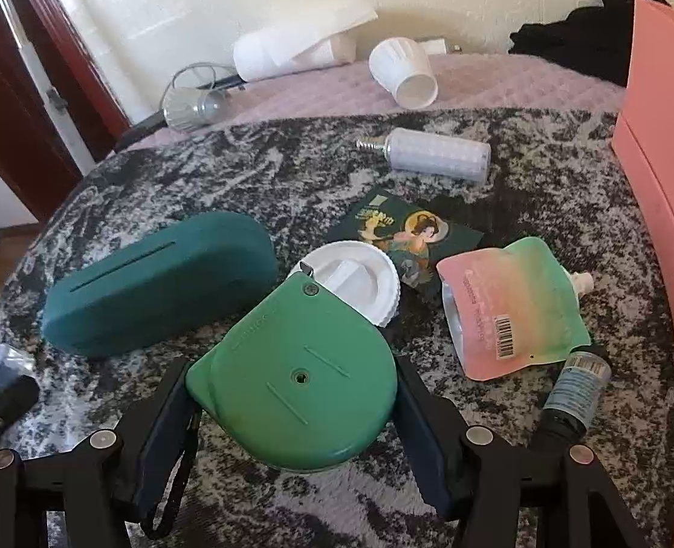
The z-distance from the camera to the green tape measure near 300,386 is 95 mm.
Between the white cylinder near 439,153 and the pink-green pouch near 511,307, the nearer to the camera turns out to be the pink-green pouch.
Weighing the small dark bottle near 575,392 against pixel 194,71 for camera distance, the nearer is the small dark bottle near 575,392.
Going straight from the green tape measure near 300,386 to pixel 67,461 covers 62 mm.
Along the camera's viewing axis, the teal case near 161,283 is 178 mm out.
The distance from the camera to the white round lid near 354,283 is 191 mm.
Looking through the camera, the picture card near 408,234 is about 215 mm away.
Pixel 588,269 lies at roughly 182 mm from the camera.
